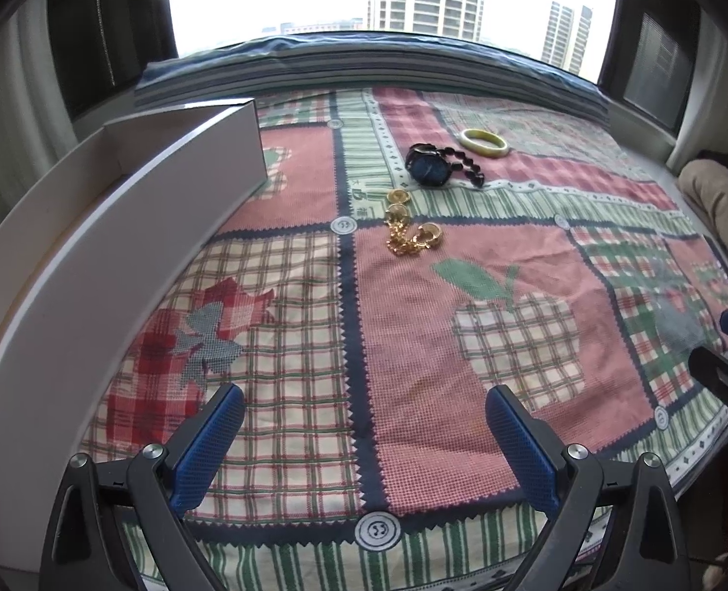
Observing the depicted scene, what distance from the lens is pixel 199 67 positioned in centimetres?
43.1

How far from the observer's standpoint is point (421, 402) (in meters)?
0.175

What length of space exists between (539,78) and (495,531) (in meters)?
0.829

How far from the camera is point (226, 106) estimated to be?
232mm

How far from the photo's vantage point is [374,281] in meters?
0.231

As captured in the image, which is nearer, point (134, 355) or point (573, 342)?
point (134, 355)

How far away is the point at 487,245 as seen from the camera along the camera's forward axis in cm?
25.9

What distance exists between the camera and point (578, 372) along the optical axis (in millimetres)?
182

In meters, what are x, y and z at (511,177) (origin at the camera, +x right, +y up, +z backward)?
(0.188, 0.152, -0.335)

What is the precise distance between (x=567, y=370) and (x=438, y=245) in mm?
150

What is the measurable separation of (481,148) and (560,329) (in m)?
0.283

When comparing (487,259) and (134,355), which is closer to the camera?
(134,355)

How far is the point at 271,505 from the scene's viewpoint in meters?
0.127

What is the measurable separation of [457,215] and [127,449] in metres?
0.344

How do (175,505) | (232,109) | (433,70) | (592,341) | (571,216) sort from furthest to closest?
(433,70)
(571,216)
(232,109)
(592,341)
(175,505)

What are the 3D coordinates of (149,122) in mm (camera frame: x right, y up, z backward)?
(-269, 221, -264)

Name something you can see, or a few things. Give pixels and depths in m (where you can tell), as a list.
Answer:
- long white open box (135, 207): 0.162 m
- pale green bangle (483, 143)
- dark-faced watch (427, 166): 0.297 m
- patchwork quilt (415, 350): 0.197 m

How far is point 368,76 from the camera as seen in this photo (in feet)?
1.662
